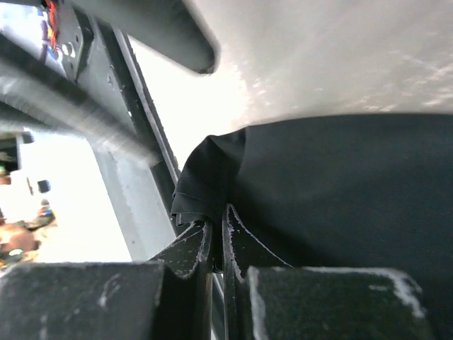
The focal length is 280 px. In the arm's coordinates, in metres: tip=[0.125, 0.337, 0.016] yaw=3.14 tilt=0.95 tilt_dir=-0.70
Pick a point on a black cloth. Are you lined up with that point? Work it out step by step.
Black cloth: pixel (345, 190)
Spot straight below the gripper: (229, 205)
Gap right in the picture: about 0.062 m
Gap up in the picture: about 0.028 m
Picture right, in the arm's axes = (cos(yaw), sin(yaw)) = (cos(3.14), sin(3.14)) = (-1.000, 0.002)
Picture up, in the arm's axes = (-sin(yaw), cos(yaw)) = (-0.002, -1.000)
Move = gap right * picture right + gap up * picture up = 0.062 * (-1.000, 0.002) + 0.028 * (-0.002, -1.000) = (-0.062, -0.028) m
New position = tip + move = (0.125, 0.337) + (-0.062, -0.028) = (0.063, 0.309) m
Length of the move = sqrt((-0.062)^2 + (-0.028)^2) = 0.068 m
Lined up (within 0.02 m)? 0.068 >= 0.02, so no
